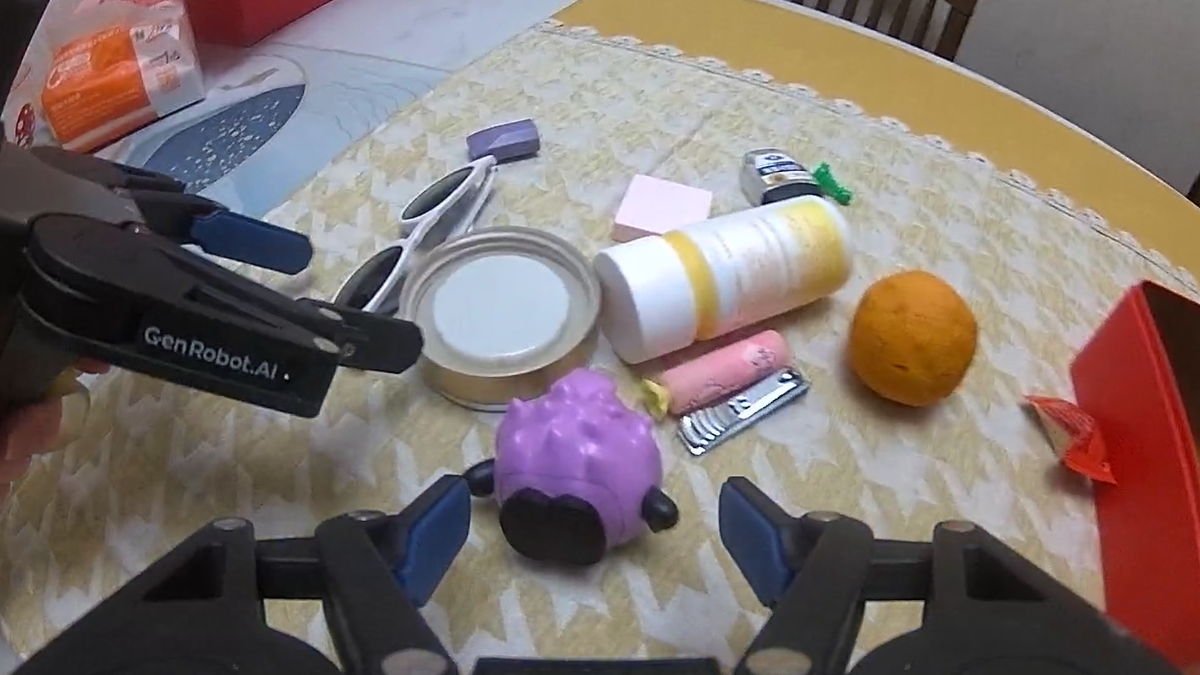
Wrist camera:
[request] Flicking between left and right images of a stereo camera here, which would appear to jump less: the purple spiky toy or the pink block located at (655, 206)?
[A] the purple spiky toy [B] the pink block
[reply] B
[request] Assuming the pink block located at (655, 206) and the purple spiky toy were identical in real size, which would cover more pixels, the pink block located at (655, 206) or the purple spiky toy?
[A] the pink block [B] the purple spiky toy
[reply] B
